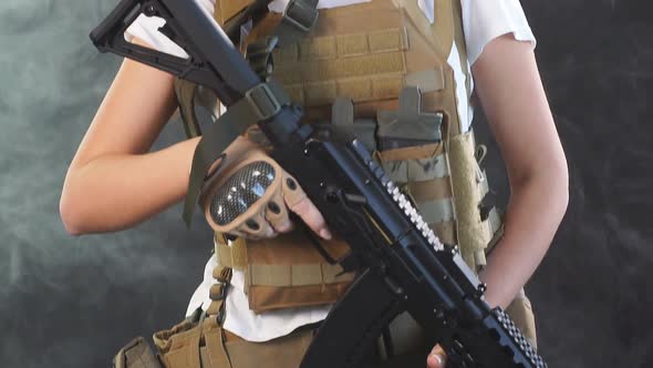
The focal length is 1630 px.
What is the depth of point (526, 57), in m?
1.984
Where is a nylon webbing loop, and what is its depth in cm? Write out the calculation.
Pixel: (229, 132)
Edge pixels: (184, 220), (273, 81)
Span in the image = √((273 - 184)² + (220 - 81)²) = 165 px
Real span ≈ 18.4 cm
Distance = focal length × real span / span in the image = 1630 × 18.4 / 165 = 181.8 cm
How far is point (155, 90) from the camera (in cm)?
193.4
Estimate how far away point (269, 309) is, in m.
1.906
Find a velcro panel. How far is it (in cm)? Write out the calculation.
Pixel: (341, 68)
Edge pixels: (275, 74), (403, 61)
Span in the image = √((403 - 275)² + (74 - 61)²) = 129 px
Real span ≈ 15.1 cm
Distance = focal length × real span / span in the image = 1630 × 15.1 / 129 = 190.8 cm
